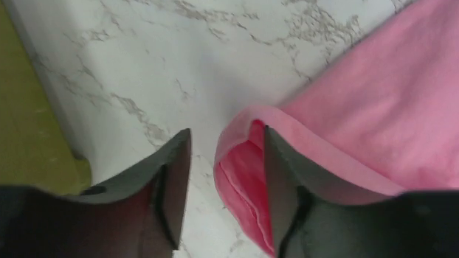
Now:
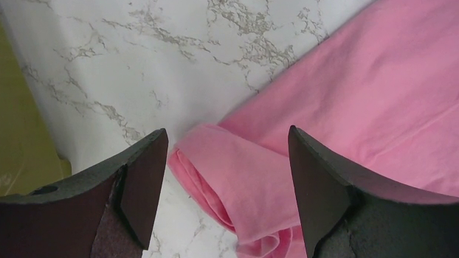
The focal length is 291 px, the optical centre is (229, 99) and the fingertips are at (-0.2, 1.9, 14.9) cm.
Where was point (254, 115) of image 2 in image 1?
[308, 112]
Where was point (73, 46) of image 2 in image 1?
[84, 29]
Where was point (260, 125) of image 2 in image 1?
[315, 127]
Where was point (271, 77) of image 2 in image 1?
[327, 60]
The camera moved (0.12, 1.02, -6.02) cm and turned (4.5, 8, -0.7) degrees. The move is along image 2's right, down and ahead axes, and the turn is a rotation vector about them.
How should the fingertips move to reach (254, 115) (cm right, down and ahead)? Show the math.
In image 1: (308, 112)
Lens distortion: small
With the camera's turn undone = (308, 112) rotated by (-4.5, -8, 0.7) degrees = (266, 135)
Shift in y = 135 - 115 = 20 px
Pixels from centre = 135 - 99 = 36 px
Depth = (focal length * move down - pixels from centre * move ahead) / shift = (291 * 1.02 - 36 * (-6.02)) / 20 = (296.82 - (-216.72)) / 20 = 513.54 / 20 = 25.7 cm
Right of the camera = (x - centre x) * depth / focal length = (254 - 229) * 25.7 / 291 = 2.2 cm
Down from the camera = (y - centre y) * depth / focal length = (115 - 99) * 25.7 / 291 = 1.4 cm
From the fingertips = (right, down, depth) - fingertips = (2.2, 1.4, 25.7) - (-0.2, 1.9, 14.9) = (2.4, -0.5, 10.8) cm
Between the fingers? no
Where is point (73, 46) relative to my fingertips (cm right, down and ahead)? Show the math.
In image 1: (84, 29)
Lens distortion: small
With the camera's turn undone = (84, 29) rotated by (-4.5, -8, 0.7) degrees = (33, 46)
Shift in x = 33 - 73 = -40 px
Pixels from centre = 33 - 229 = -196 px
Depth = (focal length * move right - pixels from centre * move ahead) / shift = (291 * 0.12 - (-196) * (-6.02)) / (-40) = (34.92 - 1179.92) / (-40) = -1145 / (-40) = 28.6 cm
Right of the camera ≈ -15.5 cm
Down from the camera ≈ -5.3 cm
From the fingertips = (right, down, depth) - fingertips = (-15.5, -5.3, 28.6) - (-0.2, 1.9, 14.9) = (-15.3, -7.2, 13.7) cm
Between the fingers? no
